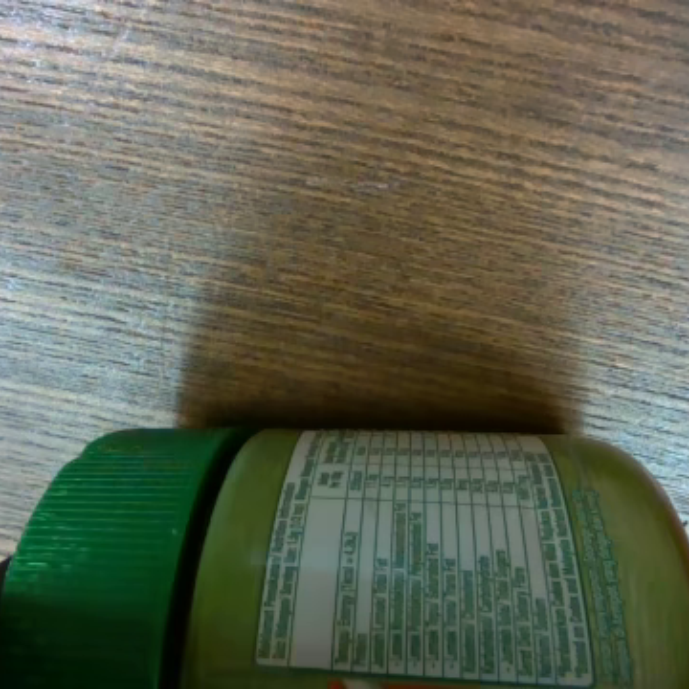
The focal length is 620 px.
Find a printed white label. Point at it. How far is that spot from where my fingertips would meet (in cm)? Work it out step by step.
Where the fingertips would meet: at (350, 571), depth: about 9.5 cm
Printed white label: at (423, 584), depth: about 6.5 cm
Ahead = object depth - fingertip depth = 6.5 - 9.5 = -3.0 cm
Right of the fingertips: about 0.8 cm
Down from the fingertips: about -1.0 cm
Total distance = sqrt(ahead^2 + right^2 + down^2) = sqrt((-3.0)^2 + 0.8^2 + (-1.0)^2) = 3.3 cm
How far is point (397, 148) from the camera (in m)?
0.092
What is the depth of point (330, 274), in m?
0.103
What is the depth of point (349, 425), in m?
0.118
